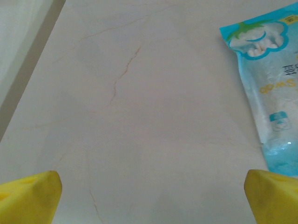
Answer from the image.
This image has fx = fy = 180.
Given the gripper's current pointing direction, how far ahead of the fingertips is the small blue-and-white packet at (267, 89), in cm? 10.2
how much left or right till im lined up with the small blue-and-white packet at (267, 89)
Measure in cm. Use signs: + is right. 11.5
gripper cam: up or down to line up with the small blue-and-white packet at (267, 89)? up
